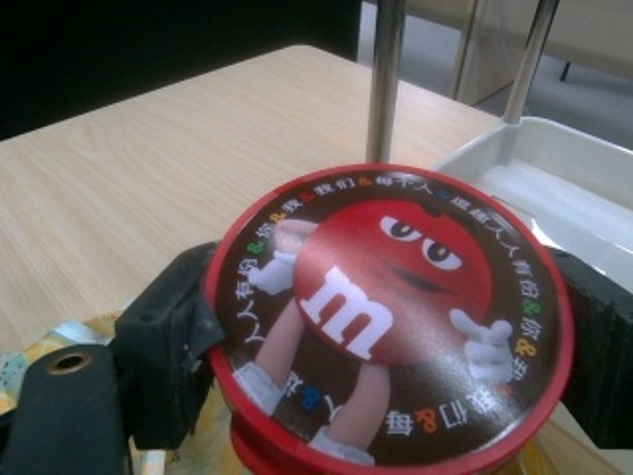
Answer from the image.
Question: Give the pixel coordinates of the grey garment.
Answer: I don't see a grey garment.

Question: Determine whether the round red tin located at (x=384, y=323) is located at a distance greater than 130 millimeters from the camera.
Answer: no

